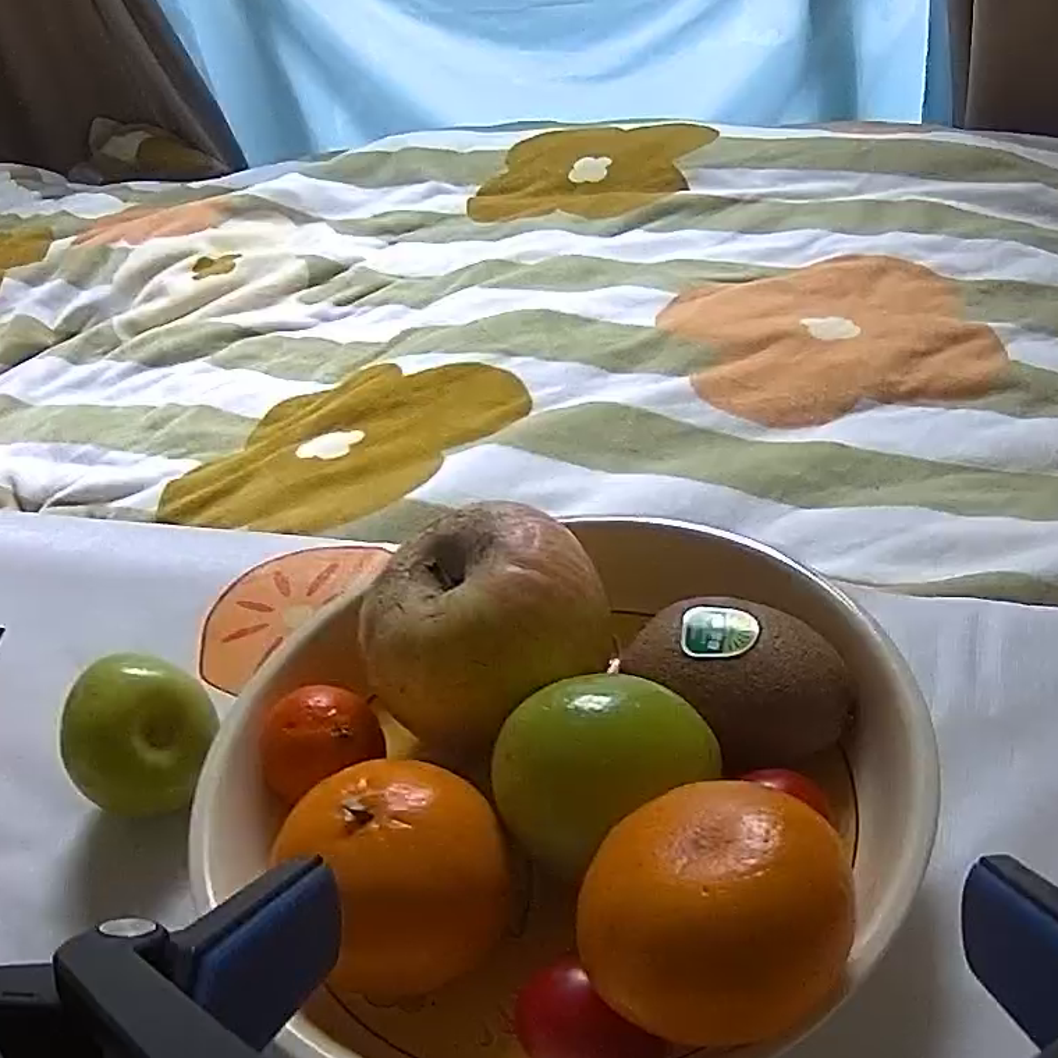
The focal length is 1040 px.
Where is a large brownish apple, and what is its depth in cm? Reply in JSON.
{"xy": [487, 620], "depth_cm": 26.8}
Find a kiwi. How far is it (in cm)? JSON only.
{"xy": [749, 671], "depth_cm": 27.6}
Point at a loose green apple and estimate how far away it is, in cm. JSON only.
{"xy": [138, 737], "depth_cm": 28.7}
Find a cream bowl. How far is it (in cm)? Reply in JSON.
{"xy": [909, 744], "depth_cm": 26.1}
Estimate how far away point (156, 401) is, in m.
0.916
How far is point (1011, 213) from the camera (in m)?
0.951
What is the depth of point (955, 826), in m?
0.279
